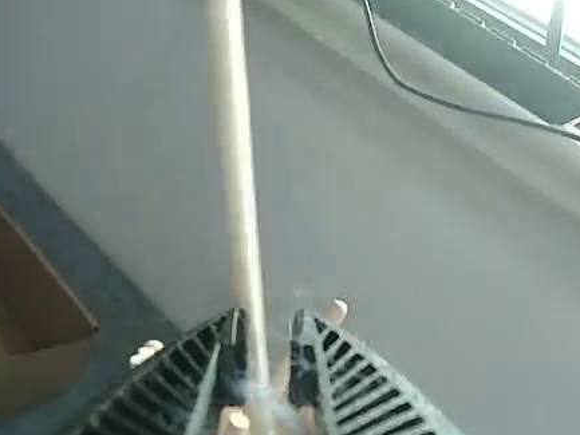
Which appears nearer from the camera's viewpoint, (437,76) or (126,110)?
(437,76)

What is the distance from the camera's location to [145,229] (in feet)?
1.582

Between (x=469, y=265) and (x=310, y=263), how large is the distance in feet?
0.350

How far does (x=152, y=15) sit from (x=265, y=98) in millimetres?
122

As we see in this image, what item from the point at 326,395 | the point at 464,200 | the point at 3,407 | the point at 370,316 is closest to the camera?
the point at 326,395

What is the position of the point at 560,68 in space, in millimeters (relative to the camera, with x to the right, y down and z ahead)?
(294, -162, 657)

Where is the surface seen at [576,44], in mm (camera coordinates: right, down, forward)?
(308, -186, 650)

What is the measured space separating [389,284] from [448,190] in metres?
0.070

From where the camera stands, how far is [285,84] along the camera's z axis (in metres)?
0.406

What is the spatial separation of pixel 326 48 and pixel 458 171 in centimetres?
11.7

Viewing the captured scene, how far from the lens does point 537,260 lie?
1.101ft

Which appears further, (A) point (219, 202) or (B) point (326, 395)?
(A) point (219, 202)

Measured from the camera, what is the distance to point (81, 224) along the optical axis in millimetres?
515

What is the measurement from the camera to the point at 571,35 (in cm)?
66.3

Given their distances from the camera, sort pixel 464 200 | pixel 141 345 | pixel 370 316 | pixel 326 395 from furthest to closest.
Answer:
pixel 141 345, pixel 370 316, pixel 464 200, pixel 326 395

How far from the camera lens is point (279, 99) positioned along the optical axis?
41.0 centimetres

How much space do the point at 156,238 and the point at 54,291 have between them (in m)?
0.128

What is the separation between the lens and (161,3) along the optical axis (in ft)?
1.485

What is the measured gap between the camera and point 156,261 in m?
0.478

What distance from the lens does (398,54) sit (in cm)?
32.8

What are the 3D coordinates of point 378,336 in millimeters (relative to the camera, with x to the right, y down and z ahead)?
(57, 77, 389)

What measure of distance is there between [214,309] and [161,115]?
15.5 cm

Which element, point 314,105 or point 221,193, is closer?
point 314,105
